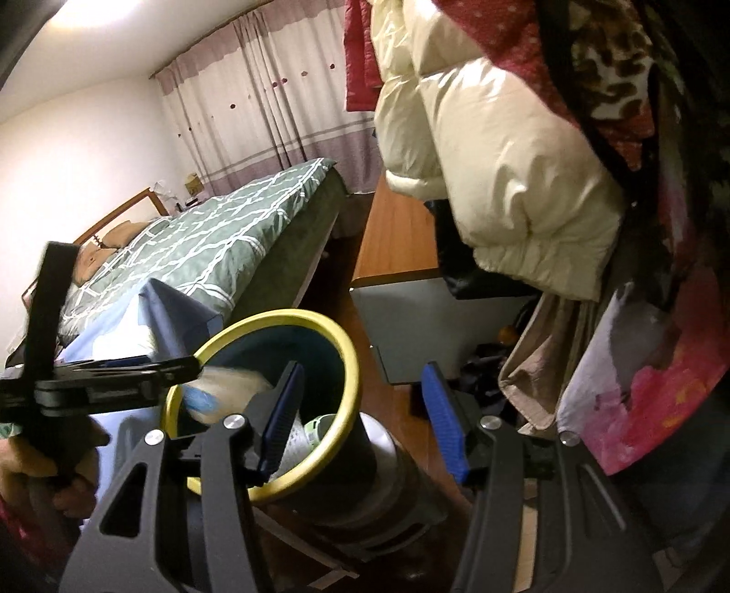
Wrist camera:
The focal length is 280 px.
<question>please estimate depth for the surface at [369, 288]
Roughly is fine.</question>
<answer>That's 57 centimetres.</answer>
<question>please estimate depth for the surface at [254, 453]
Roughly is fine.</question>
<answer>That's 7 centimetres.</answer>
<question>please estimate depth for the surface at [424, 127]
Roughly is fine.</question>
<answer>That's 19 centimetres.</answer>
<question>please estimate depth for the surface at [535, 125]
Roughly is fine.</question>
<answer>That's 8 centimetres.</answer>
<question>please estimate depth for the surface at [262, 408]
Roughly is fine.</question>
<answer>That's 8 centimetres.</answer>
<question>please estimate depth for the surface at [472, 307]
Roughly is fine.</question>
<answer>That's 56 centimetres.</answer>
